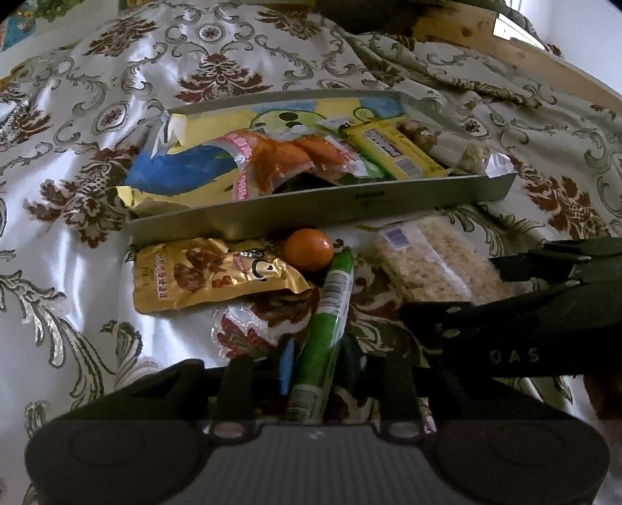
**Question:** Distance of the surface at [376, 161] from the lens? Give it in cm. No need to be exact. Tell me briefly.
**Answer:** 26cm, roughly.

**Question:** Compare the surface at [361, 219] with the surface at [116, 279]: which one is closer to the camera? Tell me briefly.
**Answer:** The surface at [116, 279], it seems.

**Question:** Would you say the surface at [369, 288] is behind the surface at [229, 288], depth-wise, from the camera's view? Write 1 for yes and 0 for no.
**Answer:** 1

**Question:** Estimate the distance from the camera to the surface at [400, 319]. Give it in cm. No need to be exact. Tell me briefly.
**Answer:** Depth: 18cm.

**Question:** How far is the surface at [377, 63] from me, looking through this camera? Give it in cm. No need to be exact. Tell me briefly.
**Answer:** 55cm or so.

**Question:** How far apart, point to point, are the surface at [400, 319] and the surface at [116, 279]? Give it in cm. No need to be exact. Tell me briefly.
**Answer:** About 18cm apart.

